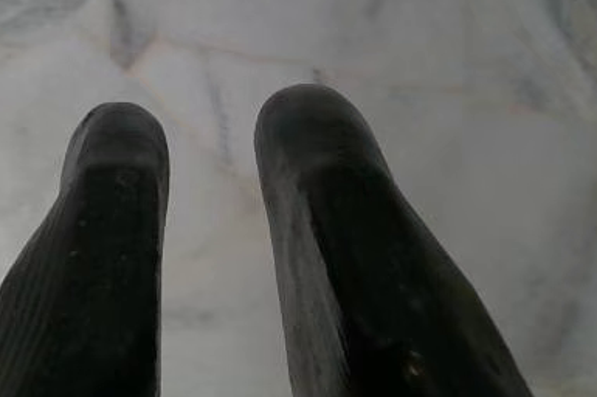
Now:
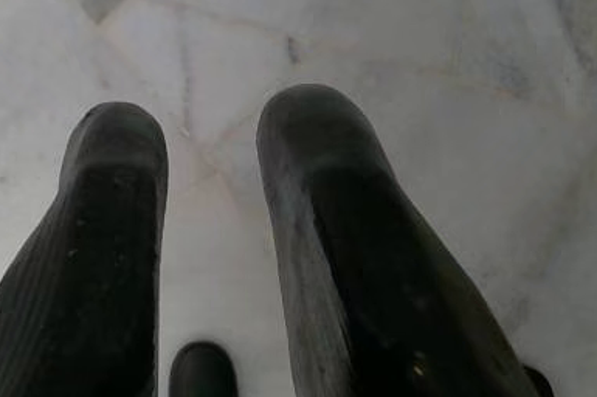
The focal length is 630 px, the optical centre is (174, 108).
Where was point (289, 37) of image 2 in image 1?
[314, 70]
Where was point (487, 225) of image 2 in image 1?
[525, 233]
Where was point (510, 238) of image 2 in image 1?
[549, 243]
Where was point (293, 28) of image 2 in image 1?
[315, 60]
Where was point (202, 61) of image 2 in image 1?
[232, 98]
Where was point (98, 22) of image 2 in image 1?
[126, 69]
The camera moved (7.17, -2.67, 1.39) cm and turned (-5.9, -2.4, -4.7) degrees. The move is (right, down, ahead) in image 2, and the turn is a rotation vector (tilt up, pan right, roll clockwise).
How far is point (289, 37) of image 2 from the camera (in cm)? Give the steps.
Match in image 1: (314, 70)
Lens distortion: small
Without the rotation = (314, 70) rotated by (5.9, 2.4, 4.7) degrees = (349, 17)
Shift in x = 349 − 289 = 60 px
Pixels from centre = 349 − 174 = 175 px
Depth = (focal length × move right − pixels from centre × move ahead) / shift = (630 × 7.17 − 175 × 1.39) / 60 = (4517.1 − 243.25) / 60 = 4273.85 / 60 = 71.2 cm
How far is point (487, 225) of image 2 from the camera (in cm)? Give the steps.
Match in image 1: (525, 233)
Lens distortion: small
Without the rotation = (525, 233) rotated by (5.9, 2.4, 4.7) degrees = (545, 198)
Shift in x = 545 − 487 = 58 px
Pixels from centre = 545 − 174 = 371 px
Depth = (focal length × move right − pixels from centre × move ahead) / shift = (630 × 7.17 − 371 × 1.39) / 58 = (4517.1 − 515.69) / 58 = 4001.41 / 58 = 69.0 cm
